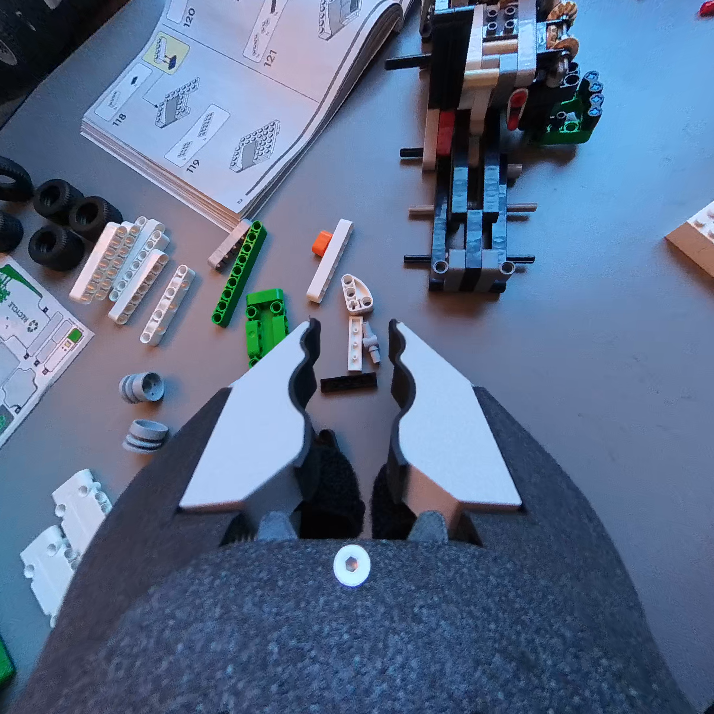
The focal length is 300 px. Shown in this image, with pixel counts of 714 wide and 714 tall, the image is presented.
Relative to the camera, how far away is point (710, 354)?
149 millimetres

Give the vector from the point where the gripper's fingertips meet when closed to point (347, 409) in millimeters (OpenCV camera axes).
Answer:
(-6, 44, 17)

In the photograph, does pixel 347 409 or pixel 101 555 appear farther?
pixel 347 409

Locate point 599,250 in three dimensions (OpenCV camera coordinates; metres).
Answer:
(0.134, -0.059, 0.166)

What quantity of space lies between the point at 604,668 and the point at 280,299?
17.8 cm

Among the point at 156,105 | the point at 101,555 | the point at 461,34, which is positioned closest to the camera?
the point at 101,555

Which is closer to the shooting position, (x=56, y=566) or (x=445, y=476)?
(x=445, y=476)

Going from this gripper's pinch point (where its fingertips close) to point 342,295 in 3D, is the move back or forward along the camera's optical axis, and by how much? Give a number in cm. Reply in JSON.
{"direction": "forward", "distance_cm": 3.0}

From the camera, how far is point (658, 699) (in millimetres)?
40

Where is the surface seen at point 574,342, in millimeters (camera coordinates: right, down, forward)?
(115, -8, 159)

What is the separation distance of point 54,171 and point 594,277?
387 millimetres

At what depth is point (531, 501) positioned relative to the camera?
0.208 feet

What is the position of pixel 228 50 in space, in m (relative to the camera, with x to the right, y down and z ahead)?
(-0.095, -0.227, 0.222)

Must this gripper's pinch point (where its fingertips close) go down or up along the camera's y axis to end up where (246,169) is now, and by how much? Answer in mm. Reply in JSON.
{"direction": "up", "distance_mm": 113}

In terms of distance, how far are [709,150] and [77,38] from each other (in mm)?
477

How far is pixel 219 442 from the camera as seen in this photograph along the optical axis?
0.076 m

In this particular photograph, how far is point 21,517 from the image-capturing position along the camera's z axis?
0.183 metres

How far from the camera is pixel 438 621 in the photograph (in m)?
0.044

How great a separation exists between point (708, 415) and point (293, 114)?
0.972 feet

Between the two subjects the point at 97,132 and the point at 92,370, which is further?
the point at 97,132

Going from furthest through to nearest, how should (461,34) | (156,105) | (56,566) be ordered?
(156,105), (56,566), (461,34)

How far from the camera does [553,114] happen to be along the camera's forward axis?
0.555ft

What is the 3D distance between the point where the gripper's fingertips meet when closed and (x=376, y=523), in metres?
0.101

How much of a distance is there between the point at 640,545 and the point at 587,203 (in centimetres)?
17.8

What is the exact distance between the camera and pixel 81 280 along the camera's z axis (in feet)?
0.604

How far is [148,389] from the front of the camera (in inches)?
7.16

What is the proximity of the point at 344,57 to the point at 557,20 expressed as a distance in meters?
0.123
